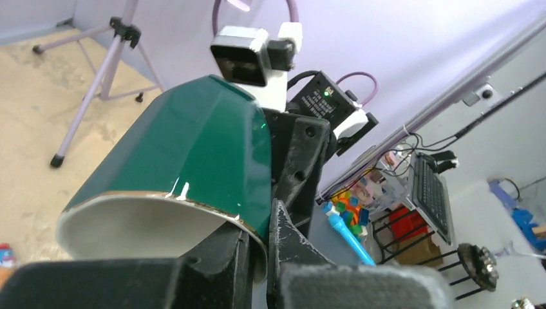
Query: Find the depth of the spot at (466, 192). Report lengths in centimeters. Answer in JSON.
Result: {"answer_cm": 265.9}
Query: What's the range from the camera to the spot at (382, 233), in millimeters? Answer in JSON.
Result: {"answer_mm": 2536}
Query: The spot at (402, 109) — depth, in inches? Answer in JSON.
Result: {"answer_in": 33.2}
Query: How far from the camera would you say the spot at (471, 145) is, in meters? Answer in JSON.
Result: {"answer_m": 2.432}
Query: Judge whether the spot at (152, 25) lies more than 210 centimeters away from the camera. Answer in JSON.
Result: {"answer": false}
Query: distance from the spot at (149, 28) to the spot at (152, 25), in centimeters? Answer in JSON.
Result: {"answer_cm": 1.6}
